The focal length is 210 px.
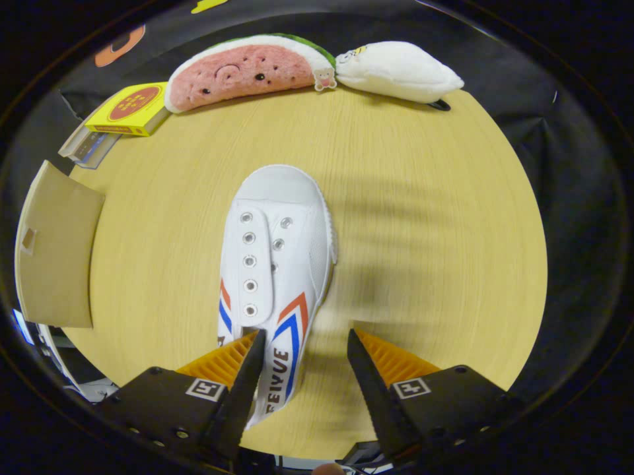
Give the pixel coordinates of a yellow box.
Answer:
(129,109)

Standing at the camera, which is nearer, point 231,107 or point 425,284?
point 425,284

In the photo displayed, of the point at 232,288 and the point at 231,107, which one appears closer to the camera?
the point at 232,288

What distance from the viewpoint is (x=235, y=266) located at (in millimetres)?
134

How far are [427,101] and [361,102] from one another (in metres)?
0.11

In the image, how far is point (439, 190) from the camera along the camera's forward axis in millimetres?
199

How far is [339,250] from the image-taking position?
180 millimetres

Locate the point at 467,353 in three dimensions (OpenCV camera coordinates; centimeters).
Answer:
(14.8, 12.8, 13.4)

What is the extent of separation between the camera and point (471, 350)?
0.441 feet

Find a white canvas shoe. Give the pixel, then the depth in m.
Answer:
(274, 264), 0.136 m

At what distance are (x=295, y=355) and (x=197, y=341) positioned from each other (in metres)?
0.11

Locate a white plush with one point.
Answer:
(398, 71)

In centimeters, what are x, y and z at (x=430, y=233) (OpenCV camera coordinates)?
(10.7, -0.4, 18.1)

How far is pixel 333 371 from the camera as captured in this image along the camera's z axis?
14.3 centimetres

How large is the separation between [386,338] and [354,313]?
3.8cm

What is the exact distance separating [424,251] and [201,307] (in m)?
0.21

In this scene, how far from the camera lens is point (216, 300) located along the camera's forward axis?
0.17 metres

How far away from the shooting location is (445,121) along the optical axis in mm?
246

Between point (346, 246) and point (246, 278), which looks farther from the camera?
point (346, 246)

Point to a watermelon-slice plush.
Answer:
(249, 69)

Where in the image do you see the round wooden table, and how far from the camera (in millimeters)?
[424,218], 187 millimeters

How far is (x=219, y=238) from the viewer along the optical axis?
0.19 metres
